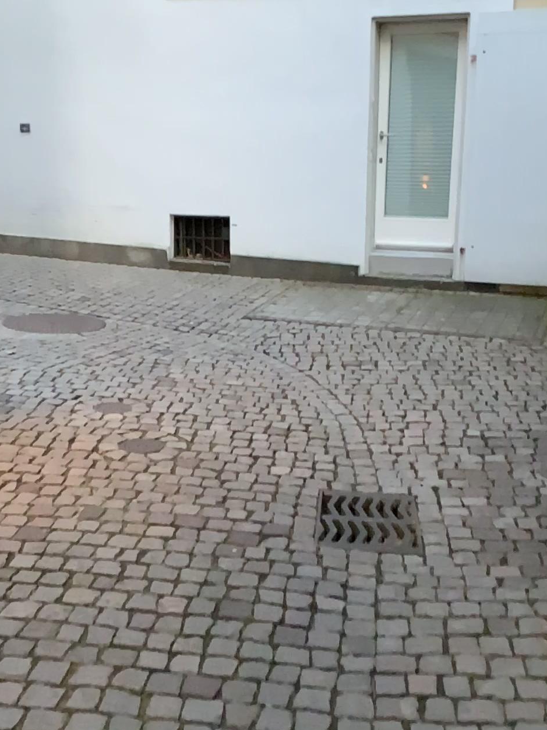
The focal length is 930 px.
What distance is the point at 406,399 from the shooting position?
4.96m

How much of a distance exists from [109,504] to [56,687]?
4.02ft

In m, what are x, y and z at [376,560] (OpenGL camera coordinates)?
(0.35, -0.67, -3.19)

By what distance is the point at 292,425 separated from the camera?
179 inches

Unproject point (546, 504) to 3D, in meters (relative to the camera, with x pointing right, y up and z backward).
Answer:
(1.07, -0.55, -3.65)

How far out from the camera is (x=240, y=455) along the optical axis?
13.6 feet

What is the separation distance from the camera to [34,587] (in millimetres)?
2877

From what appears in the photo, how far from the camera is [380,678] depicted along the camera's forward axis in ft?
8.09

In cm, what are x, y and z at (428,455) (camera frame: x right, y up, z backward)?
(70, -41, -419)

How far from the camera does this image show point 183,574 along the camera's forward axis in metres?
3.03

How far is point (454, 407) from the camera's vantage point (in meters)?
4.82

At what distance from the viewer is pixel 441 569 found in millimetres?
3115

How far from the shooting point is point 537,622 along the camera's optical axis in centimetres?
273
